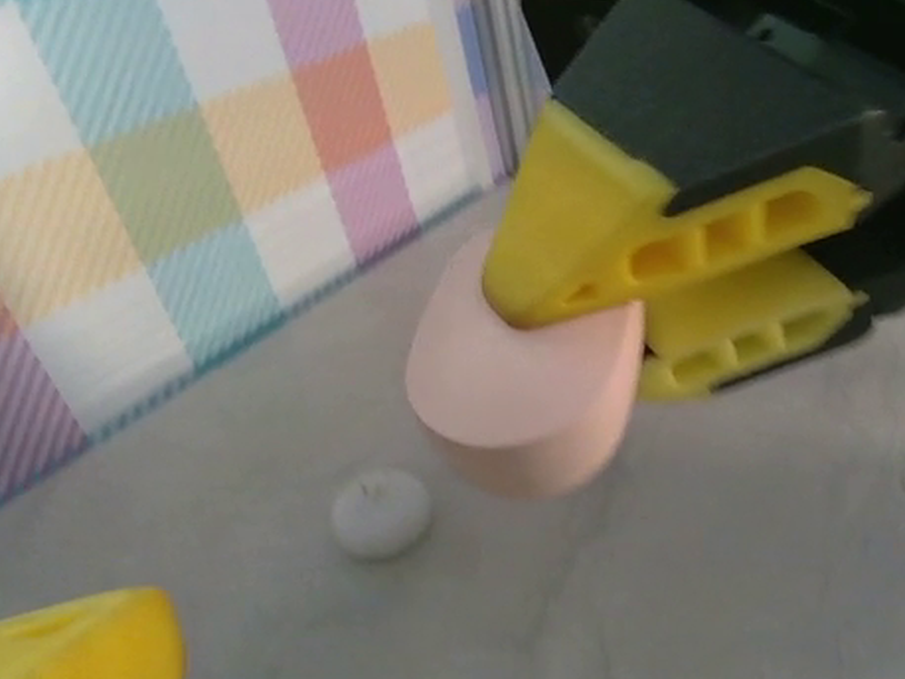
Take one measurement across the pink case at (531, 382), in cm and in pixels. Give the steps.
Actual size ≈ 4.4 cm
Edge pixels: (416, 330), (627, 425)
Size in the image = sqrt((627 - 416)^2 + (425 - 330)^2) = 231 px
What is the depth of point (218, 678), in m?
0.331
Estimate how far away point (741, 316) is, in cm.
15.9
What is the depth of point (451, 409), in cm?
13.6
